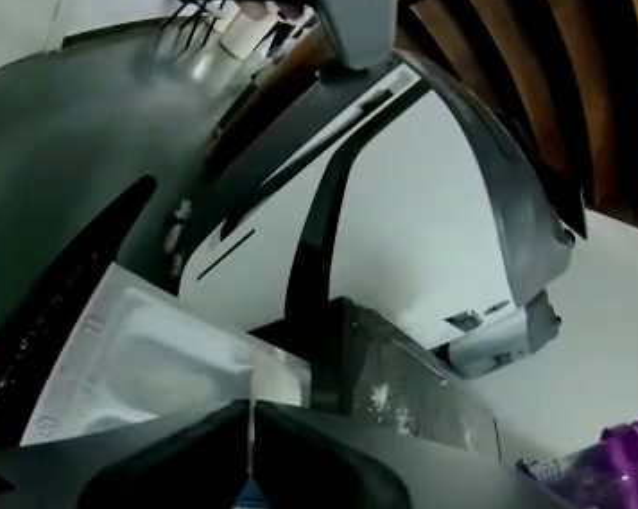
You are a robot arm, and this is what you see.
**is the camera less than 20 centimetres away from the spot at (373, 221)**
Nope

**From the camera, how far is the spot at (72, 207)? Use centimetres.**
76.9 centimetres

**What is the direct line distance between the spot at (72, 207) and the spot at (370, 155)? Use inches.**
42.3 inches

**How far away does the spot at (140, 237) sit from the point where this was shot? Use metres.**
0.945 metres

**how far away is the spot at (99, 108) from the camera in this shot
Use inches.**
42.6 inches

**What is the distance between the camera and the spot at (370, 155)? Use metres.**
0.441 metres

